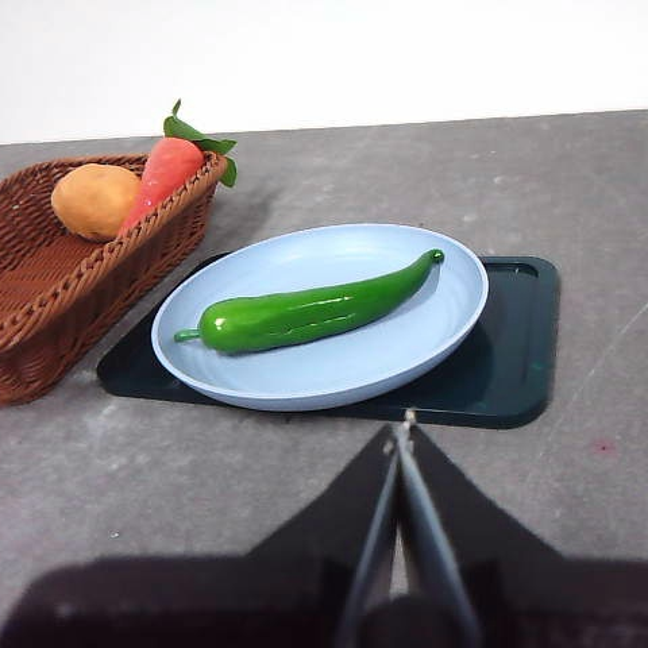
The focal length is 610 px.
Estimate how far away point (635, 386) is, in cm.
31.5
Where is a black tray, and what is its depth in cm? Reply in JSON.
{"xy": [492, 384], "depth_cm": 32.2}
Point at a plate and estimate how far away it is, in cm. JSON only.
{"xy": [357, 365], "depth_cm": 34.4}
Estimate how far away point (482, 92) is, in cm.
71.1
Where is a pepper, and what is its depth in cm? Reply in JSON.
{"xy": [236, 324], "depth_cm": 34.4}
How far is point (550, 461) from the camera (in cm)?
28.0
